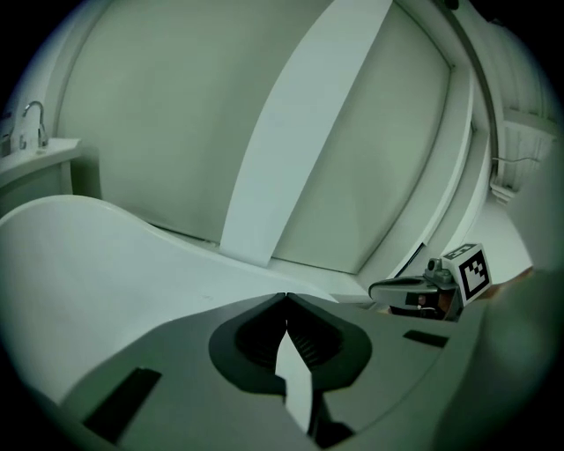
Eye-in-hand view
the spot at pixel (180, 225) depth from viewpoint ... 574 mm.
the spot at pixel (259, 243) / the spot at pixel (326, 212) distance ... 390 mm.
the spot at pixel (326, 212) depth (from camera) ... 685 mm.
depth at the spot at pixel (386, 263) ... 804 mm.
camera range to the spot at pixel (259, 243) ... 511 mm.
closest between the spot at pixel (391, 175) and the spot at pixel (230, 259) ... The spot at pixel (230, 259).
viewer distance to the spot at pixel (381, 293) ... 168 mm.
